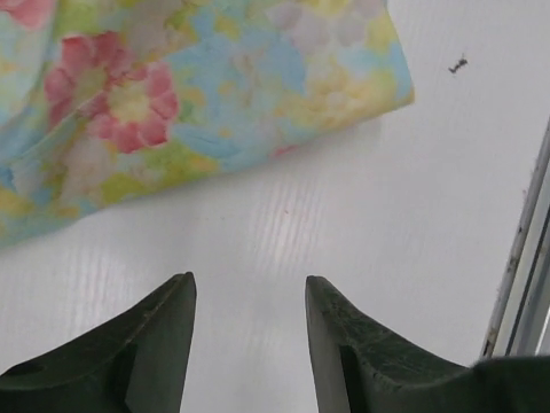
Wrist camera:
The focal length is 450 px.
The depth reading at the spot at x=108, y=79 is 207 mm.
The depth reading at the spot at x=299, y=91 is 215 mm.
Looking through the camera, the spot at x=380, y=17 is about 217 mm away.
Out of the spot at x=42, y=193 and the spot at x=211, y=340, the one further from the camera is the spot at x=211, y=340.
